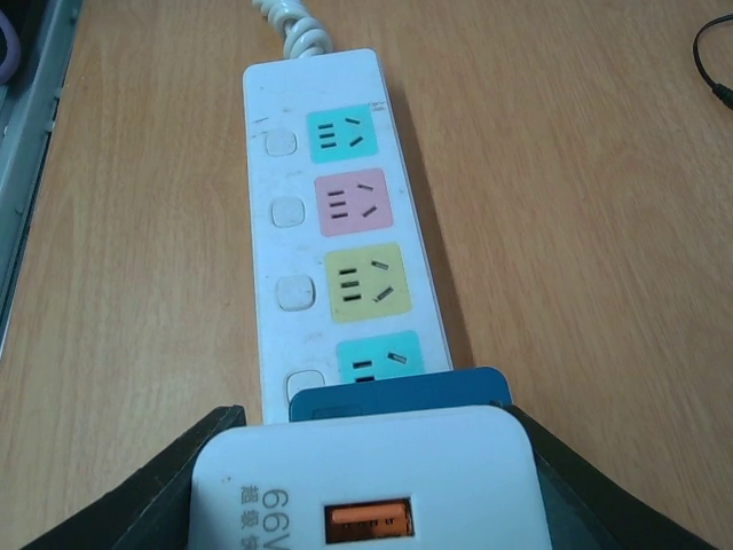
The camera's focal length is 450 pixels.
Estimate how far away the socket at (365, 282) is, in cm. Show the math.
Physical span ~ 3.4 cm
Endpoints: (329, 288), (406, 277)
Apparent span = sqrt((406 - 329)**2 + (288 - 277)**2) = 78 px
Depth = focal length * physical span / apparent span = 450 * 3.4 / 78 = 19.6 cm
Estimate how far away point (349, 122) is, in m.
0.234
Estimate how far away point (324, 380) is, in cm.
18.0
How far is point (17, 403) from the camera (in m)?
0.212
